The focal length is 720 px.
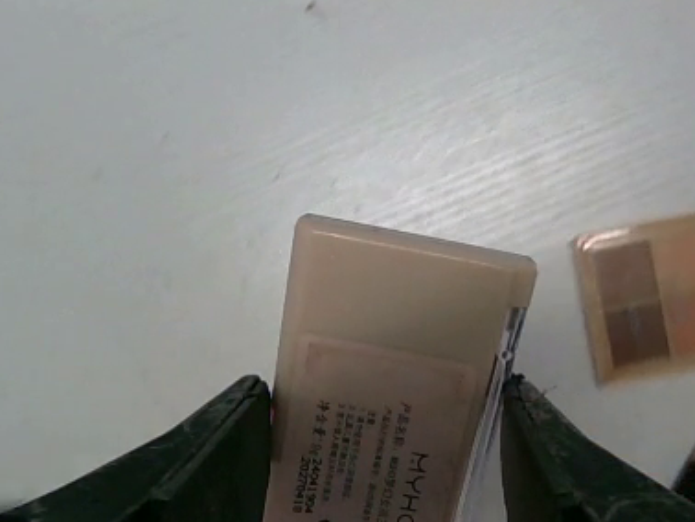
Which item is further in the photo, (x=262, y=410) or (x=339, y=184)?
(x=339, y=184)

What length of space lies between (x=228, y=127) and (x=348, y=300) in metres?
0.220

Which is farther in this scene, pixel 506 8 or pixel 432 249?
pixel 506 8

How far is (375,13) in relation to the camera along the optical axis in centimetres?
33.1

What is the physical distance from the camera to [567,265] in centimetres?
31.6

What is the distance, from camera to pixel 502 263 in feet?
0.445

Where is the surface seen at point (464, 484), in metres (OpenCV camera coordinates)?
(0.024, 0.046, 0.144)

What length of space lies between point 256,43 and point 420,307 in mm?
235

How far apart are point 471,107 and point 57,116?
192mm

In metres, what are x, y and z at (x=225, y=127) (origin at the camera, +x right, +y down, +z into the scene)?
(-0.055, -0.060, 0.342)

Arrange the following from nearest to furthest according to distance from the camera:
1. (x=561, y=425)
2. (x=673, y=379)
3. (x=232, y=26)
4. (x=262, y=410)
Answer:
(x=561, y=425) → (x=262, y=410) → (x=673, y=379) → (x=232, y=26)

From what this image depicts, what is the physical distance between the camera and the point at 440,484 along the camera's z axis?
5.64 inches

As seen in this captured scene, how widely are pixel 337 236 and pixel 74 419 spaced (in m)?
0.262

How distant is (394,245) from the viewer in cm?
13.7

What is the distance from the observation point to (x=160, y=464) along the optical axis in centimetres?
9.7

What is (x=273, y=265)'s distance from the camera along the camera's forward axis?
0.337 m

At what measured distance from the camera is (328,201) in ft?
1.094

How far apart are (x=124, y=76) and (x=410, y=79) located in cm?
13.3

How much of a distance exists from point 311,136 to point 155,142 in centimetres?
7.3

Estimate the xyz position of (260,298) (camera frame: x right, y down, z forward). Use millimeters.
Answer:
(-40, 18, 338)

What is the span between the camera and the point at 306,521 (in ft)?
0.485

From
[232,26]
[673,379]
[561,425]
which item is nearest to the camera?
[561,425]

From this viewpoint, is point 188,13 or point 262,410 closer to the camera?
point 262,410
